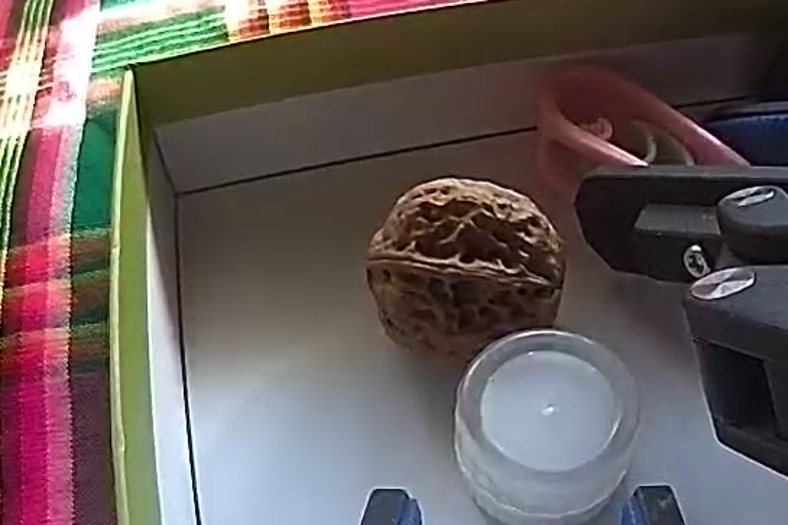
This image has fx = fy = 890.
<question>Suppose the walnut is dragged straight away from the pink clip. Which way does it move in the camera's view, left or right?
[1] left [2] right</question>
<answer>[1]</answer>
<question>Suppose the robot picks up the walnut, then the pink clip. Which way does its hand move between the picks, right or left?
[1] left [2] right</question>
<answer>[2]</answer>
